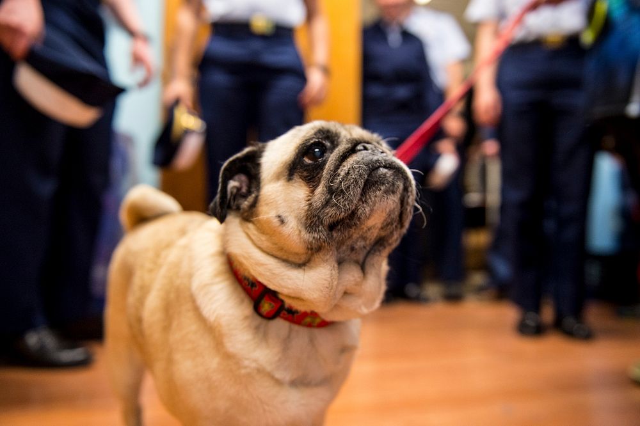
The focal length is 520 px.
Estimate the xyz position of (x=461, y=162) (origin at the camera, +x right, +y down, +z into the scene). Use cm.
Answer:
(123, -43, 448)

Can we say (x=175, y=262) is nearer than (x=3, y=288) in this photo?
Yes

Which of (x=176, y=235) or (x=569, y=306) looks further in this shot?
(x=569, y=306)

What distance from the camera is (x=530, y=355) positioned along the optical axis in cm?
246

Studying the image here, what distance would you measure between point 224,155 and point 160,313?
1.05 meters

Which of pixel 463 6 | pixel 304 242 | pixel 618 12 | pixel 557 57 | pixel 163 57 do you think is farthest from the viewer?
pixel 463 6

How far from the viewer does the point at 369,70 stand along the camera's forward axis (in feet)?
12.2

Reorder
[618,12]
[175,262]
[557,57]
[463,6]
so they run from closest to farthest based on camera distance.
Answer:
[175,262], [618,12], [557,57], [463,6]

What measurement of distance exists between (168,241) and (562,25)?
88.7 inches

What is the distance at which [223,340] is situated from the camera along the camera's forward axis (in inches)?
41.5

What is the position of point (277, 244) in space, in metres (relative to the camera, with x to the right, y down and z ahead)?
(-0.09, 0.07, 1.07)

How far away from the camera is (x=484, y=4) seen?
288 cm

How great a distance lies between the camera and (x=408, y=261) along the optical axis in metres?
3.87

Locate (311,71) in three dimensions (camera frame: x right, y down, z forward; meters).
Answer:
(-0.04, -0.62, 2.29)

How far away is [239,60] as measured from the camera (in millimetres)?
2191

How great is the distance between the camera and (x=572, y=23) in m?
2.58

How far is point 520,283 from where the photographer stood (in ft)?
9.30

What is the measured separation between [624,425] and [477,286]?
2.83 metres

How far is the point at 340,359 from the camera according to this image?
1.14m

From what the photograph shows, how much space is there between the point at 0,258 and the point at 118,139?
3.74 feet

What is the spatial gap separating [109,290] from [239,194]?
2.07 feet

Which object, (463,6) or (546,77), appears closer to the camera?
(546,77)

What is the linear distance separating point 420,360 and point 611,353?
3.08 ft
